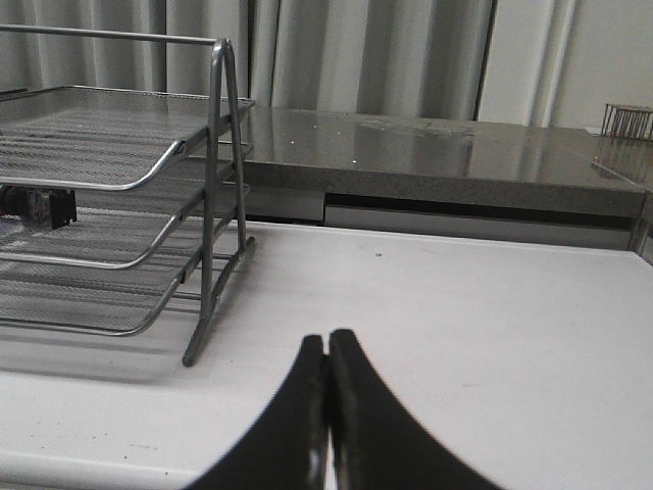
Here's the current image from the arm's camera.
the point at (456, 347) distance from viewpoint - 0.49 m
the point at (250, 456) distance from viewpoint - 0.07 m
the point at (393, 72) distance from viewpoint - 1.28 m
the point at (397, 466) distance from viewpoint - 0.06 m
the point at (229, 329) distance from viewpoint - 0.49 m
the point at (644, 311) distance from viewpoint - 0.58 m
